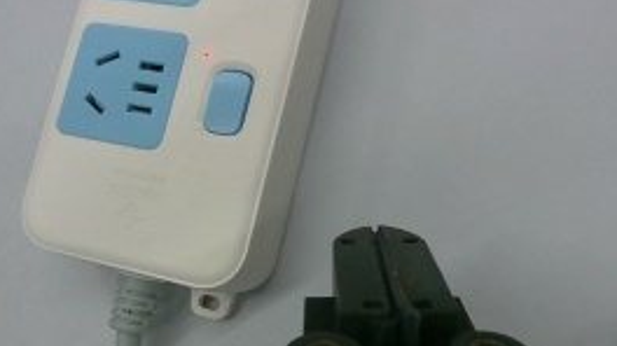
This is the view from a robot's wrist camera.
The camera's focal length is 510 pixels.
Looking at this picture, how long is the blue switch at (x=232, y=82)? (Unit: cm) My estimate is 1.8 centimeters.
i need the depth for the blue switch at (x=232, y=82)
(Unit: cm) Estimated at 13.7 centimeters.
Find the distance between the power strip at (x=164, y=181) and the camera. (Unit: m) Estimated at 0.136 meters.
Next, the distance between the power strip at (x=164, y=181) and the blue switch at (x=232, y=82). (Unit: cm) About 3.2 centimeters apart.
